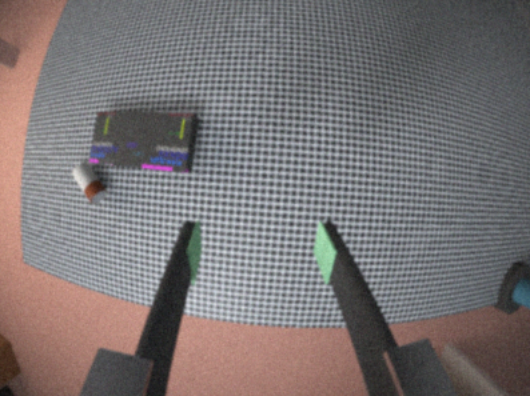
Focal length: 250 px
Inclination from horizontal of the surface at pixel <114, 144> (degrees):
0
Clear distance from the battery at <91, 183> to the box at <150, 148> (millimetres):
10
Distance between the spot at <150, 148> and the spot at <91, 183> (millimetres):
92
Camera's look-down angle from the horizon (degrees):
88
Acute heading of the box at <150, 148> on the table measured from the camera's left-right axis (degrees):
7
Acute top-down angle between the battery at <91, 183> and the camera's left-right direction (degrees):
46
